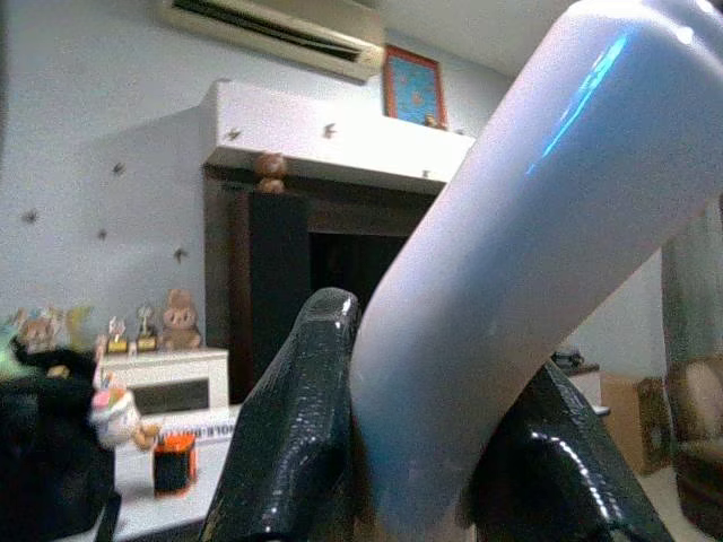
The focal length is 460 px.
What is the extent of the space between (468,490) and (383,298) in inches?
1.20

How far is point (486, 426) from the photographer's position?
0.199ft

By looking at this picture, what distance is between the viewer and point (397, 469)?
0.201 feet

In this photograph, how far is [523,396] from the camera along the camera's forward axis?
63 mm

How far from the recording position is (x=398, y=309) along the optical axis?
60 millimetres

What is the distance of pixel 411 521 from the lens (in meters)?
0.064

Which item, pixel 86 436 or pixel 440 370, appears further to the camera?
pixel 86 436

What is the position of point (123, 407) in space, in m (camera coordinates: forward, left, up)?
(0.708, 0.370, -0.219)

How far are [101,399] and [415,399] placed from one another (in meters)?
0.767

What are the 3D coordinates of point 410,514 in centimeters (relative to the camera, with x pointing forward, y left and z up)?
(6.3, -0.7, -3.4)

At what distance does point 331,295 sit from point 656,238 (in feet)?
0.172

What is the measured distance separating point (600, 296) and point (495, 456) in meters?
0.026

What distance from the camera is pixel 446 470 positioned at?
0.062 meters

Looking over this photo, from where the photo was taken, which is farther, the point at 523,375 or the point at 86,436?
the point at 86,436

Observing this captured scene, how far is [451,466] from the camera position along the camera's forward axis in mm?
62

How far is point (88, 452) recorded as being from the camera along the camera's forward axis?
66.1 centimetres

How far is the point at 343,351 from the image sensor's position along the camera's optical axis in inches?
2.65

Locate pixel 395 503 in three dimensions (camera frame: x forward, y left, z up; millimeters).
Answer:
(63, -5, -33)

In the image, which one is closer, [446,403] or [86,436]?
[446,403]

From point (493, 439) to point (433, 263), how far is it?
0.086 feet
